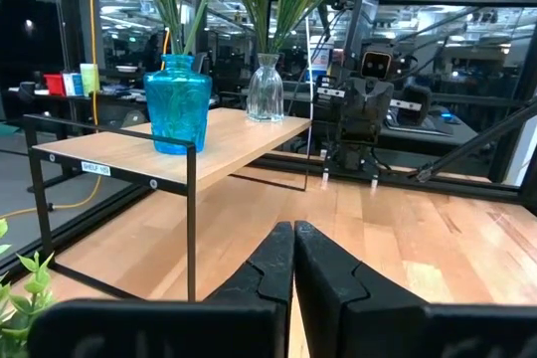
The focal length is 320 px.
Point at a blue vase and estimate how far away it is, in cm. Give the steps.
Location: (176, 88)
Endpoints: (146, 97), (208, 105)
Size in the image = √((208 - 146)² + (105 - 97)²) = 63 px
True size ≈ 6.2 cm
Depth = focal length × true size / size in the image = 320 × 6.2 / 63 = 31.5 cm
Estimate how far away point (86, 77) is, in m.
2.17
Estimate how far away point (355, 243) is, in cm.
48.5
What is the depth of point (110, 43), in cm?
351.6
